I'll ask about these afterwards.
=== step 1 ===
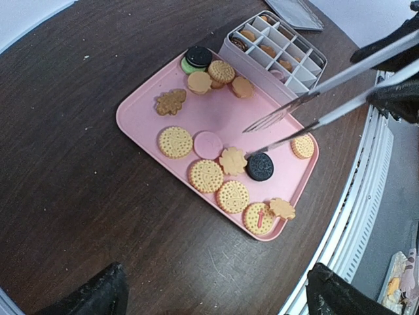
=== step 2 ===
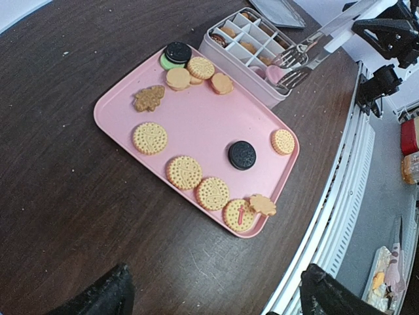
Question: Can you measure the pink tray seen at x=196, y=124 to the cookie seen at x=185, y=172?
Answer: My estimate is 8.1 cm.

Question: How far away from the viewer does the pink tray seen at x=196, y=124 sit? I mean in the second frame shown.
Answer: Approximately 33.5 cm.

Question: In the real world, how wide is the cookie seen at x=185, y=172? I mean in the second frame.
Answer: Somewhere near 4.8 cm.

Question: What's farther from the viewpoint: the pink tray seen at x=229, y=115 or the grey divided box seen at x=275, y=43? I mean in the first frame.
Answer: It would be the grey divided box.

